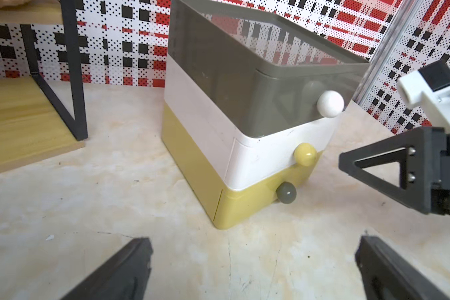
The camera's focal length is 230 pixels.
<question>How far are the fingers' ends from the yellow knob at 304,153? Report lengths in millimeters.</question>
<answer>197</answer>
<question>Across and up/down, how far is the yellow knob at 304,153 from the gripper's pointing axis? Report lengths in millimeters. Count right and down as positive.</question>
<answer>[64, 72]</answer>
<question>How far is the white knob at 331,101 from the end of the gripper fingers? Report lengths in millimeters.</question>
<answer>182</answer>
